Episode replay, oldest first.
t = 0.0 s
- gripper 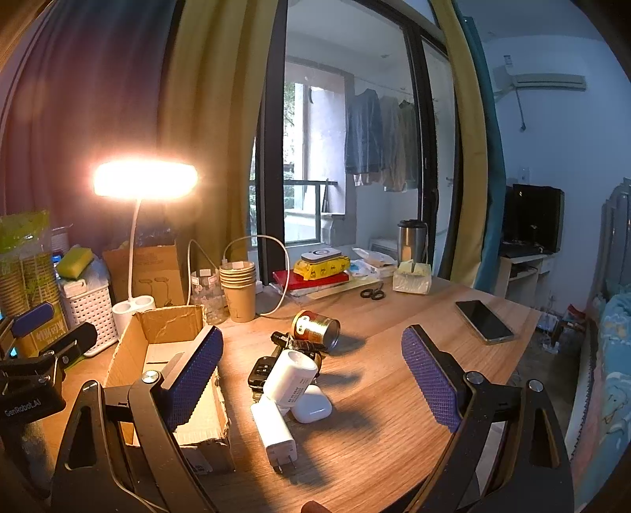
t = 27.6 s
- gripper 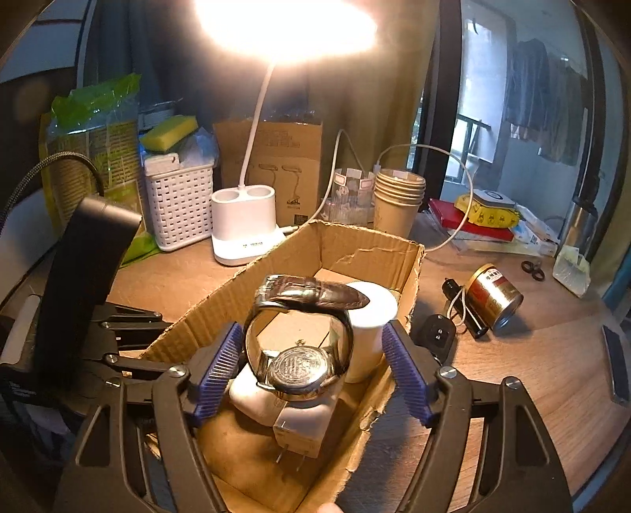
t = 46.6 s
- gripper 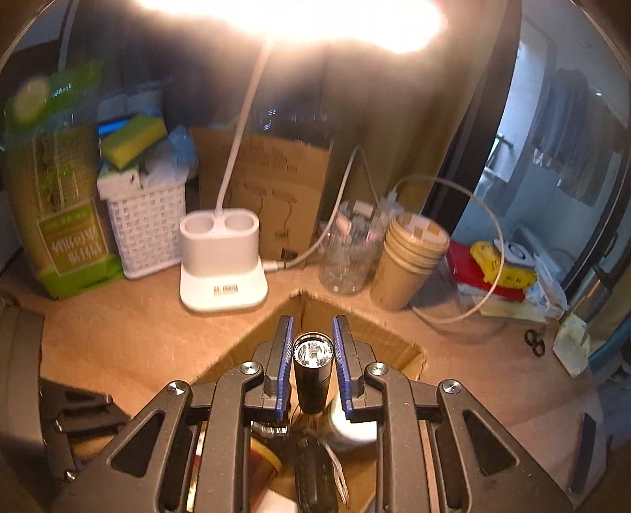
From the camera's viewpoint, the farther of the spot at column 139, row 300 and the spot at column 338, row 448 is the spot at column 139, row 300.
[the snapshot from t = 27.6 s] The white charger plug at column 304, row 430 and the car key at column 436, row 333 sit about 15.9 centimeters from each other.
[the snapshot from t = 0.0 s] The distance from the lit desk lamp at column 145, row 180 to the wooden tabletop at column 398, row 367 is 44.5 centimeters.
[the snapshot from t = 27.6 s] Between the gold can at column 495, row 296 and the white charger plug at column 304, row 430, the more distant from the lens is the gold can.
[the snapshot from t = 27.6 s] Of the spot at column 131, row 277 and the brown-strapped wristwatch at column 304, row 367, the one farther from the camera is the spot at column 131, row 277.
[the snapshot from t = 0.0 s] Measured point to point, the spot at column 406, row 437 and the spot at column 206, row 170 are 62.5 centimeters apart.
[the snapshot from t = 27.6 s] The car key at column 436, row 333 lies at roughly 20.3 centimeters from the camera.
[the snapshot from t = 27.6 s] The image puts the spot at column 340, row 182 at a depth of 31.9 centimeters.
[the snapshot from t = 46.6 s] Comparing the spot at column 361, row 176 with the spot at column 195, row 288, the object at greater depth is the spot at column 361, row 176.
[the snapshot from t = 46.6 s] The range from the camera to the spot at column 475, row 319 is 30.5 centimeters.
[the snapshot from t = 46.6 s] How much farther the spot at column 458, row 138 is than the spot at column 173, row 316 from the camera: 16.6 centimeters.
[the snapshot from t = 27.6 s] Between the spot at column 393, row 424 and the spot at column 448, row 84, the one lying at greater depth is the spot at column 448, row 84.
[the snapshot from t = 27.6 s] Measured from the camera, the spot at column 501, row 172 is 163.6 centimeters away.
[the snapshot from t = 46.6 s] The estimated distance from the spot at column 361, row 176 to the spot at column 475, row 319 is 29.1 centimeters.
